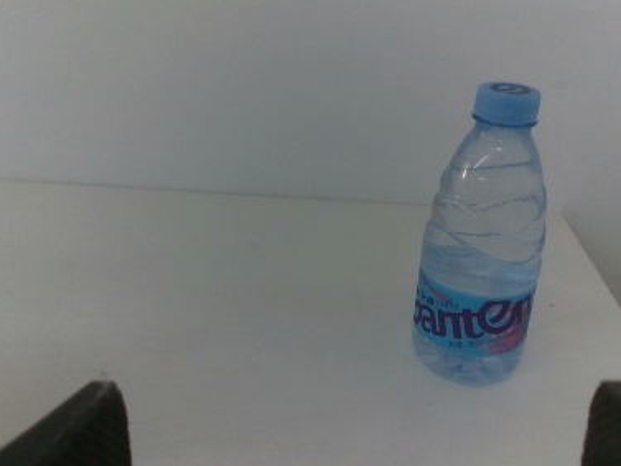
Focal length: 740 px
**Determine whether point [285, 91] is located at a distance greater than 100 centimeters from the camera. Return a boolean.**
False

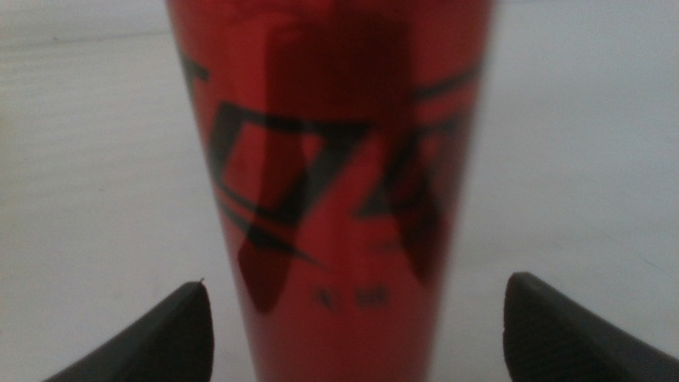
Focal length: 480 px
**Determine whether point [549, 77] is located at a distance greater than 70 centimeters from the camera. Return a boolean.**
False

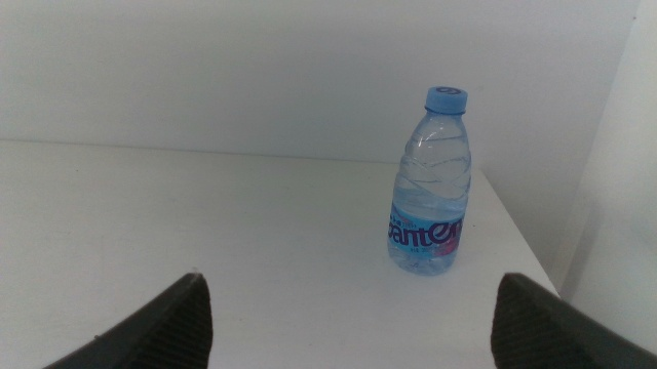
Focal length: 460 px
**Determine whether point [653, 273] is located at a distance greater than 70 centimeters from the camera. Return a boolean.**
False

